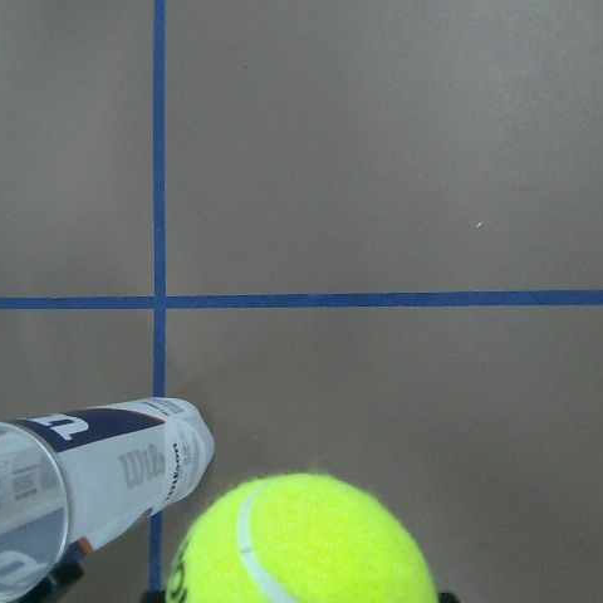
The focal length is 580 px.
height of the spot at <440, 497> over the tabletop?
0.0 cm.
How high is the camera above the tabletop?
43.1 cm.
